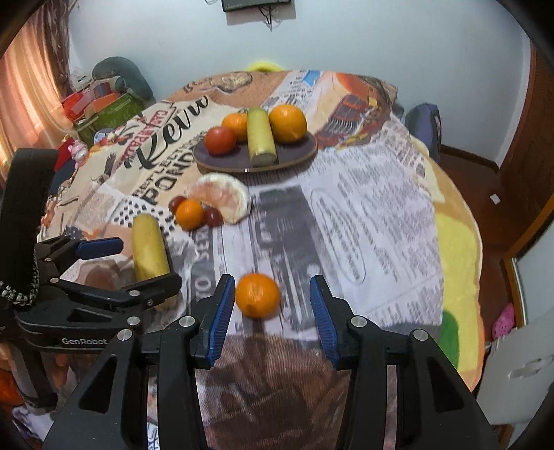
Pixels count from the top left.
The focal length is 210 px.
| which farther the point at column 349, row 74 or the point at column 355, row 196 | The point at column 349, row 74. |
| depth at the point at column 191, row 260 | 20 centimetres. |
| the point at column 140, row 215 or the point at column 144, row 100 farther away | The point at column 144, row 100. |
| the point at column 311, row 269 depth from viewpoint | 20 centimetres. |
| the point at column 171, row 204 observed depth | 25 centimetres. |
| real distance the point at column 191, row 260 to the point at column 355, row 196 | 20 centimetres. |
